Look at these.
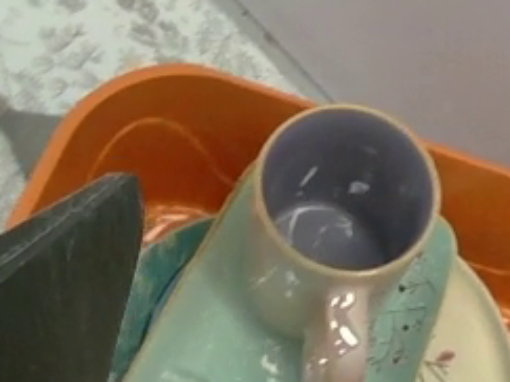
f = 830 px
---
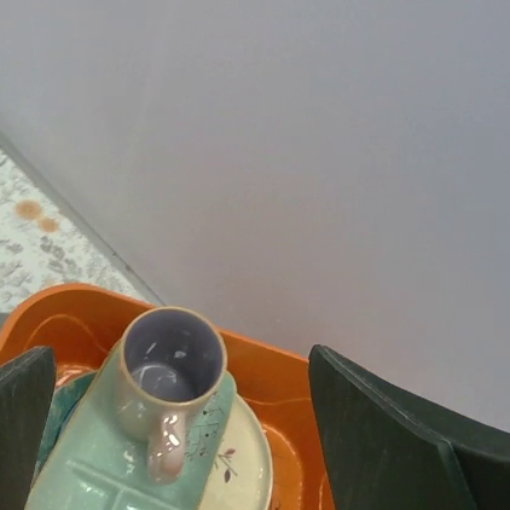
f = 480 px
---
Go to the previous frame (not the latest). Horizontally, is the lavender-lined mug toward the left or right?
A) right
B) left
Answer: A)
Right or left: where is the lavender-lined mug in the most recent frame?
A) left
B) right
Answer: A)
